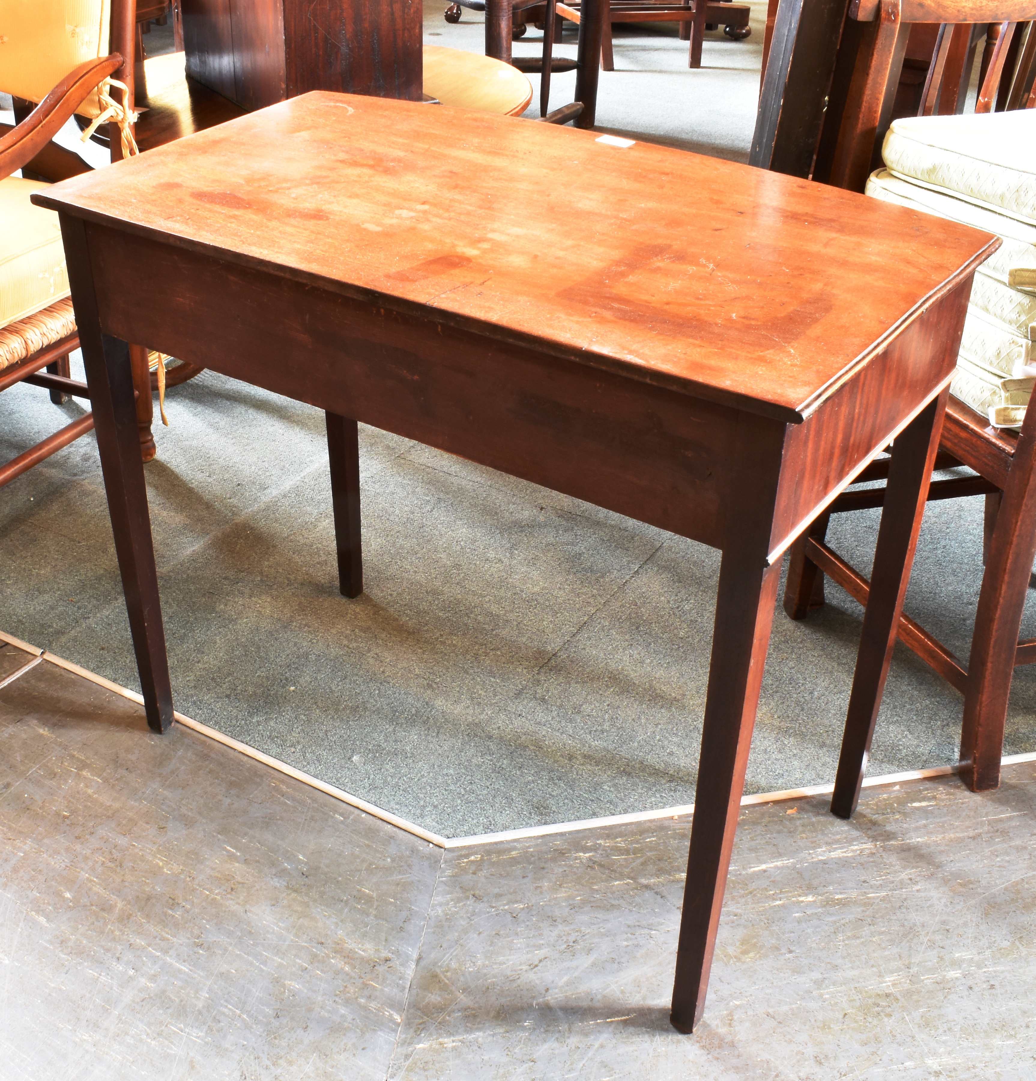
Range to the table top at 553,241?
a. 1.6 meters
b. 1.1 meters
a. 1.6 meters
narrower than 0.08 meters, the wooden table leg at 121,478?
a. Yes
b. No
a. Yes
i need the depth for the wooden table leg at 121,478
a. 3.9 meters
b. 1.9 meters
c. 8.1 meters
b. 1.9 meters
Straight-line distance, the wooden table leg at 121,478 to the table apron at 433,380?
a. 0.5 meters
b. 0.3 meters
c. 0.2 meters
a. 0.5 meters
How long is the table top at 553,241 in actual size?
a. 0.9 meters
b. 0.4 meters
a. 0.9 meters
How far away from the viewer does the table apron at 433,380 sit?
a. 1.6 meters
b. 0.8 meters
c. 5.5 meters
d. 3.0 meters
a. 1.6 meters
